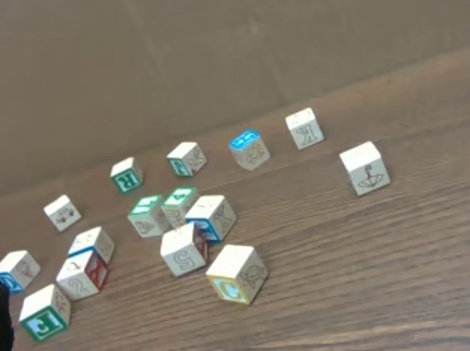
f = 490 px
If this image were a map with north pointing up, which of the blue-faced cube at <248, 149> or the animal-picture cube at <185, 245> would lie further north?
the blue-faced cube
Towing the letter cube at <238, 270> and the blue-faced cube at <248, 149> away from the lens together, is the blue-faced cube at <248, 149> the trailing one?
no
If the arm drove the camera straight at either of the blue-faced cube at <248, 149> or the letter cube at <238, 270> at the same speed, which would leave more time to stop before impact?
the blue-faced cube
